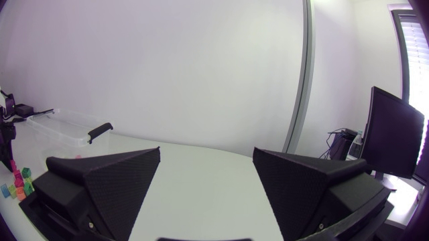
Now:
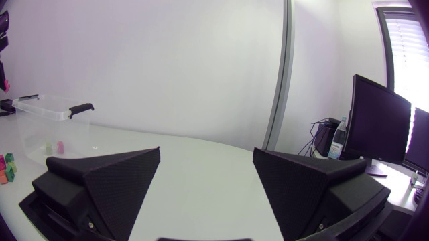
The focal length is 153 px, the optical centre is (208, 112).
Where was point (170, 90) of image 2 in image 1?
[188, 99]
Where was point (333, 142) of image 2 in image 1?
[348, 156]
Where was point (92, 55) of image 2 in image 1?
[106, 62]
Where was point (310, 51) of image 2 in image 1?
[329, 58]
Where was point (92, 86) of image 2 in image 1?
[107, 94]
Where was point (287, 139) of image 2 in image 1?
[303, 148]
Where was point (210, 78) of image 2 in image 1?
[229, 87]
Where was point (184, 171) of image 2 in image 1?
[201, 186]
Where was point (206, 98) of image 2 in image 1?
[225, 107]
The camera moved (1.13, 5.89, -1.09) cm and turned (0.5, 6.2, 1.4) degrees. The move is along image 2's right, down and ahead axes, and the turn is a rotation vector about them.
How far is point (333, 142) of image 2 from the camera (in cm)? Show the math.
Same point in image 1: (348, 156)
Lens distortion: too large to triangulate
Depth ≈ 63.4 cm
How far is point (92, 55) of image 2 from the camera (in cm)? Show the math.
Same point in image 1: (106, 62)
Lens distortion: too large to triangulate
Depth ≈ 59.8 cm
